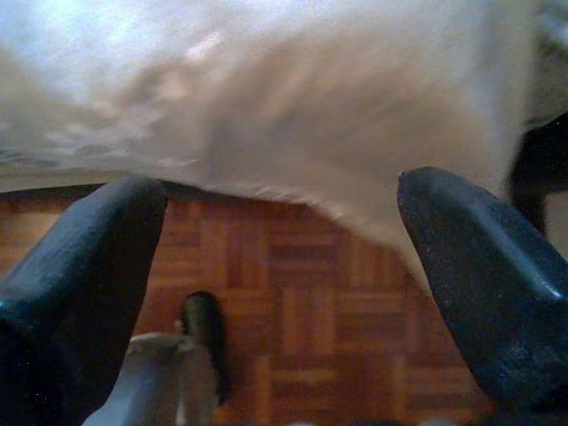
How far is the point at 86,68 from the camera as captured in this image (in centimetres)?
13.8

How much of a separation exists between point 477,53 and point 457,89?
0.014 metres

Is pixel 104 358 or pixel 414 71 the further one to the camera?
pixel 414 71

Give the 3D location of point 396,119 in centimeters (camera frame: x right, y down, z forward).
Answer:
(4.3, -3.4, 13.7)

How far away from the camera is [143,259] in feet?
0.282

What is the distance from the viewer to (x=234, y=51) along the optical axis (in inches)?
4.99

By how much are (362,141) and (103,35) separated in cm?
10.9

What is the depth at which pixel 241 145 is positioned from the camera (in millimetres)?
167

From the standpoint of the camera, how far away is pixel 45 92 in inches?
5.69

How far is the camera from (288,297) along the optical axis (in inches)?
26.30

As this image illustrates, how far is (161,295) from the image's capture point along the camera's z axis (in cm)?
65.1

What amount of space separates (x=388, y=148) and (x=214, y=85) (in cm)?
7.6

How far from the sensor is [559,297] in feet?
0.178

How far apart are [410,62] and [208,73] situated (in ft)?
0.238

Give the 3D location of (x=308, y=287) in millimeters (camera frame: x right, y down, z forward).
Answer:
(46, 149, 668)

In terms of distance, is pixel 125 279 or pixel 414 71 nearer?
pixel 125 279

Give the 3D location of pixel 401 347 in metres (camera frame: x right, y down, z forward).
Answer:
(0.229, 0.270, 0.689)

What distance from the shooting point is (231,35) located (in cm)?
12.5

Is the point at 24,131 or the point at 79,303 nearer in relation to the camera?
the point at 79,303

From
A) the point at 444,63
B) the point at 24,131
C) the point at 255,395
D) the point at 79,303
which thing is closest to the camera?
the point at 79,303

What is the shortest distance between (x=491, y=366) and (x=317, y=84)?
10.2 centimetres

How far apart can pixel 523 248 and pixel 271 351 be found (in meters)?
0.667

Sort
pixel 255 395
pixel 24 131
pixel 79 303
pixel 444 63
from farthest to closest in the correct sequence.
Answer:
pixel 255 395
pixel 24 131
pixel 444 63
pixel 79 303
